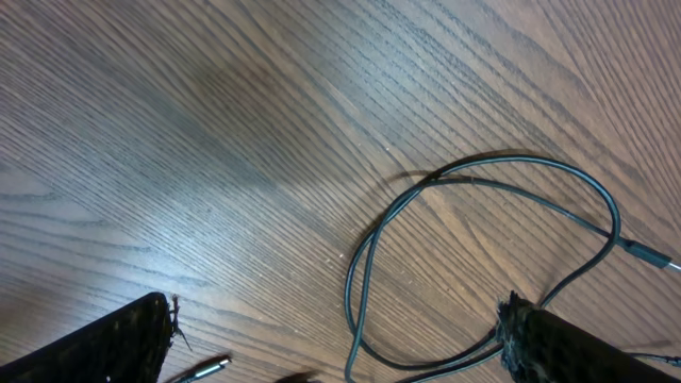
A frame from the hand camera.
Depth comparison of the surface at <249, 259> and the surface at <574, 322>: the farther is the surface at <574, 322>.
Measured from the camera, the surface at <581, 188> is 26.9 cm away.
From the viewpoint of this photo, the surface at <326, 140> is 22.4 cm away.
Comparing how far the surface at <582, 299> and the surface at <448, 37> are from the camera, the nearer is the surface at <448, 37>.
